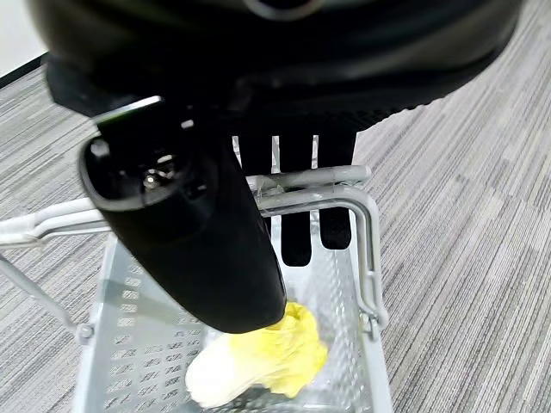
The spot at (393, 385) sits 0.533 meters from the camera.
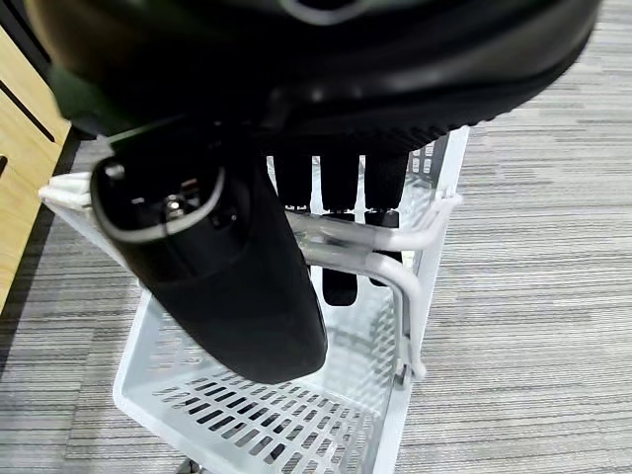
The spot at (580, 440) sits 0.529 meters from the camera.
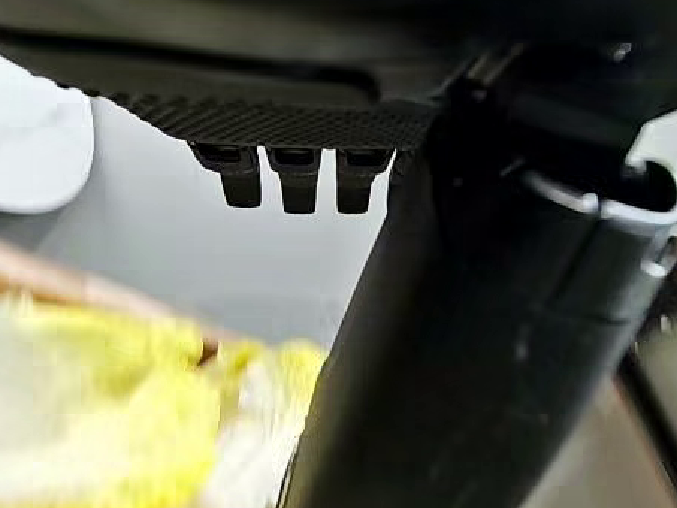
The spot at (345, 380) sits 0.072 meters from the camera.
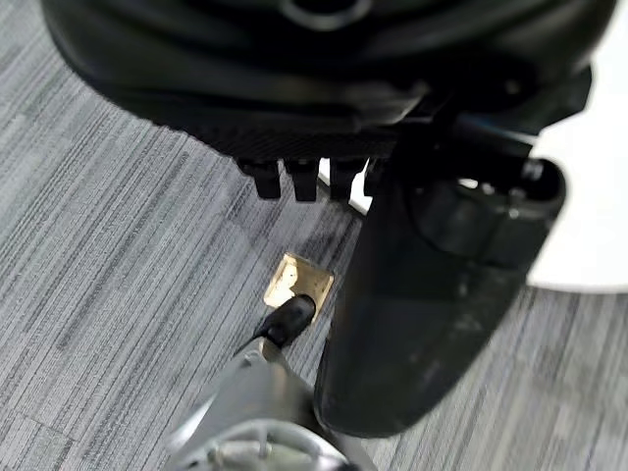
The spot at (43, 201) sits 0.584 meters from the camera.
